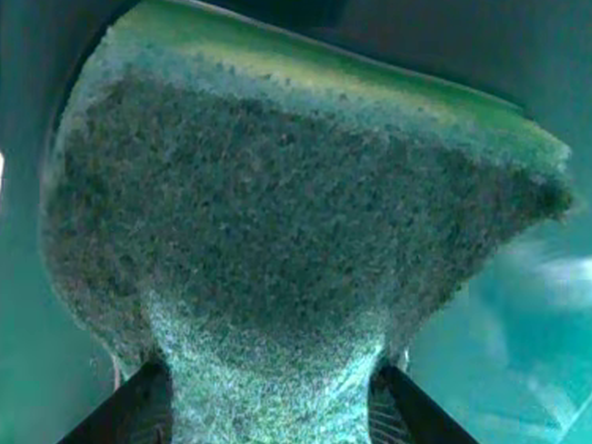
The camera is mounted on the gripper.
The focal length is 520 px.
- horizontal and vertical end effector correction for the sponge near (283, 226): right 3mm; up 40mm
